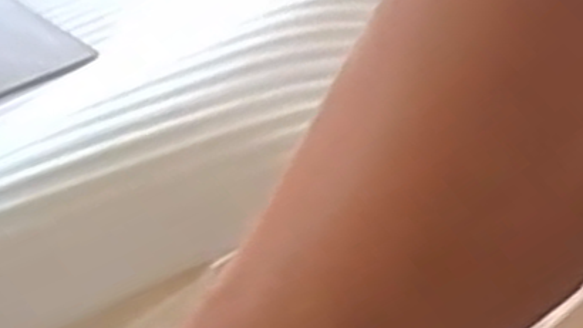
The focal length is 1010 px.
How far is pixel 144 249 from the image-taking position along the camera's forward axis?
22.84 inches

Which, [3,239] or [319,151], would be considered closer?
[319,151]

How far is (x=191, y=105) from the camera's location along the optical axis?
2.146ft

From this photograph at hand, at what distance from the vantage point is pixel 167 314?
55.9cm

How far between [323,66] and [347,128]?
1.536ft

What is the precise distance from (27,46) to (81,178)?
1.060ft

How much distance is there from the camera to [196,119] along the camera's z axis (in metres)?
0.644

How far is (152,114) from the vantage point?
63.8 cm

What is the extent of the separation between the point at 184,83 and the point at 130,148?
0.082 meters

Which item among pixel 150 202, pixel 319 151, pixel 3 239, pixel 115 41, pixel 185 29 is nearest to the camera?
pixel 319 151

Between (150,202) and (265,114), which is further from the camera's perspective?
(265,114)

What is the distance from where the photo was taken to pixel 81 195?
569 mm

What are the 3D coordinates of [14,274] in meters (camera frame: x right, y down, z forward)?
(-0.147, 0.059, 0.534)

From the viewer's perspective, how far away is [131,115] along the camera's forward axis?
0.633m

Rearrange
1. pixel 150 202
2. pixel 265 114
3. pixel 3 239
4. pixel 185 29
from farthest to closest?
pixel 185 29 > pixel 265 114 > pixel 150 202 > pixel 3 239

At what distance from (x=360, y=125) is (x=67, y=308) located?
0.318 meters

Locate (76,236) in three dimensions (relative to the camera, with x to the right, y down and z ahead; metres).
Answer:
(-0.120, 0.040, 0.560)

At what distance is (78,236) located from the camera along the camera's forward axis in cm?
56.1

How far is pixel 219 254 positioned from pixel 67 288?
0.096m

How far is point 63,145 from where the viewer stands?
59.9 cm

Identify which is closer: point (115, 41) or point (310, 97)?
point (310, 97)

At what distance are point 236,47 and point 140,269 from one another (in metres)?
0.206

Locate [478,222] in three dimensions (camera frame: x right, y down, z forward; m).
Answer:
(0.049, 0.015, 0.266)
